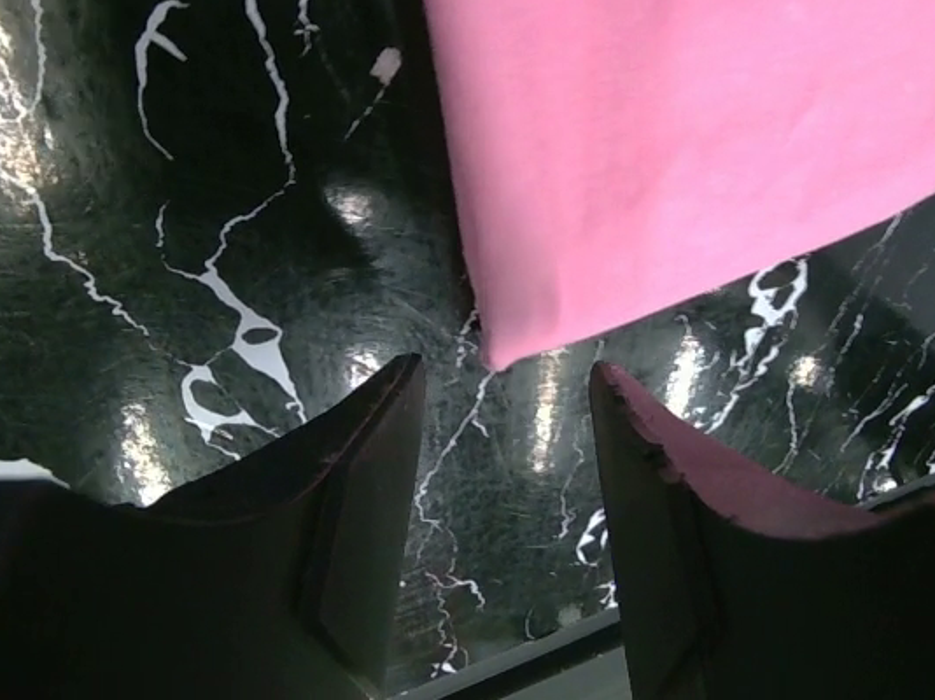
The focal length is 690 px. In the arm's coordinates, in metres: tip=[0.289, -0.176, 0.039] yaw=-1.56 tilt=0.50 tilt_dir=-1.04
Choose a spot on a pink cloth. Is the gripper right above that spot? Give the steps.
Pink cloth: pixel (710, 65)
Where the gripper would land: (473, 324)
Error right in the picture ≈ 0.050 m
Error up in the picture ≈ 0.058 m
Picture right, in the arm's axes = (cos(yaw), sin(yaw)) = (cos(-1.56), sin(-1.56)) = (0.011, -1.000)
Picture up, in the arm's axes = (-sin(yaw), cos(yaw)) = (1.000, 0.011)
Move = error right * picture right + error up * picture up = 0.050 * (0.011, -1.000) + 0.058 * (1.000, 0.011) = (0.059, -0.049) m
New position = tip + move = (0.289, -0.176) + (0.059, -0.049) = (0.348, -0.225) m
Distance to move = sqrt(0.059^2 + (-0.049)^2) = 0.077 m
Lined up (within 0.02 m)? 0.077 >= 0.02, so no
